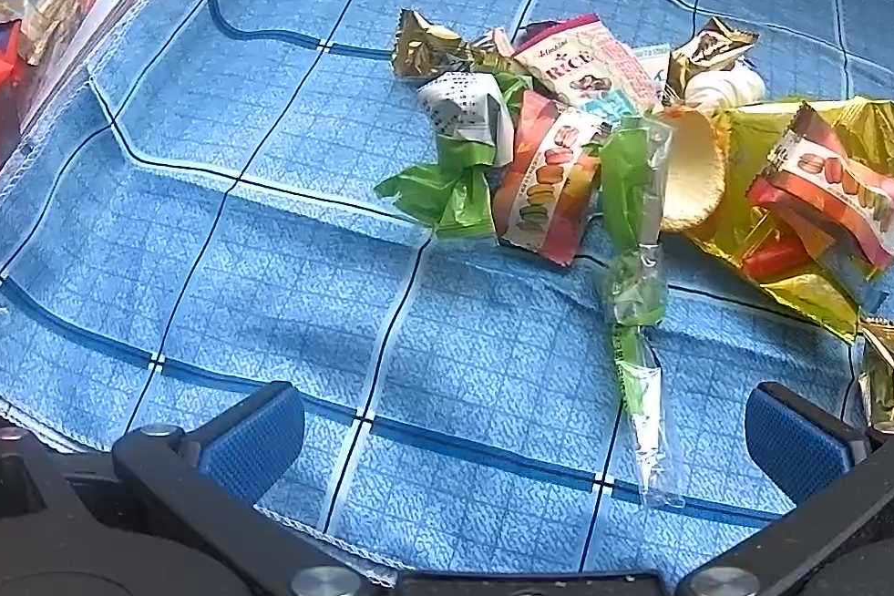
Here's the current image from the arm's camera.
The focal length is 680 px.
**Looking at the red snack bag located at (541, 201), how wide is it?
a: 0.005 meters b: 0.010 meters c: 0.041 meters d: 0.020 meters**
c

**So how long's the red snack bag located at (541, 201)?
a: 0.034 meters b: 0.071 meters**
b

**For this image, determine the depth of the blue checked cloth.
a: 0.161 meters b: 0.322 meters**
b

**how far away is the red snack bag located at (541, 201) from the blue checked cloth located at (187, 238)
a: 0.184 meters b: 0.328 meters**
a

